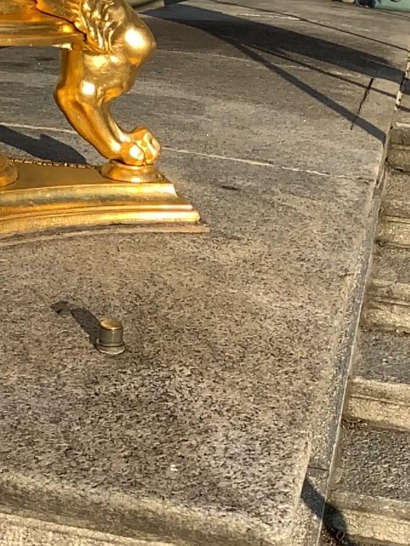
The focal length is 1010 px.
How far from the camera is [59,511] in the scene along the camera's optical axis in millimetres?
987

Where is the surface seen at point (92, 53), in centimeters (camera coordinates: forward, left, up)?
(168, 18, 35)

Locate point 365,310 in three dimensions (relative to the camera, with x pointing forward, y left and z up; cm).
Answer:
(266, -42, -10)

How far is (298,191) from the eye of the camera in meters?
2.08

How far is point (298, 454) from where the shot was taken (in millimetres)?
1068

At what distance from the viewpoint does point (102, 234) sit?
5.50 ft

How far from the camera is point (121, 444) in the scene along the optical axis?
1035mm

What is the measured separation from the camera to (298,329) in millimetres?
1353

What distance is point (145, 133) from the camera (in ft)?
7.79

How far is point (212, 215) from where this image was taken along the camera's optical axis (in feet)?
6.05

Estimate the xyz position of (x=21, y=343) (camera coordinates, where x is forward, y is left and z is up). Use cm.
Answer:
(124, 22, -9)

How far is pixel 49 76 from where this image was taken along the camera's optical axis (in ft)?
9.21
